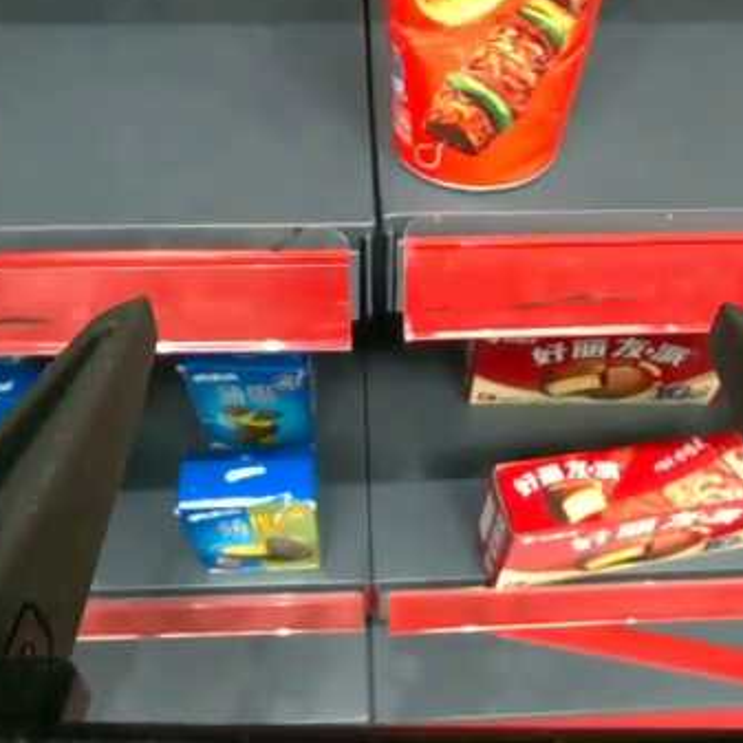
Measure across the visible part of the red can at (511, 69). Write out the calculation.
True size: about 6.2 cm
Endpoints: (395, 69), (580, 69)
Size in pixels = 580 - 395 = 185 px
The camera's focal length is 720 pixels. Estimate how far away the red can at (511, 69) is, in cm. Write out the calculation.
Depth = focal length * true size / size in pixels = 720 * 6.2 / 185 = 24.1 cm
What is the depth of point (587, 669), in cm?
84.9
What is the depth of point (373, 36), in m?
0.331
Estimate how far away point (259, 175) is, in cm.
27.6
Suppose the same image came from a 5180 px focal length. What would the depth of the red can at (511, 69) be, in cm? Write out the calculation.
Depth = focal length * true size / size in pixels = 5180 * 6.2 / 185 = 173.6 cm
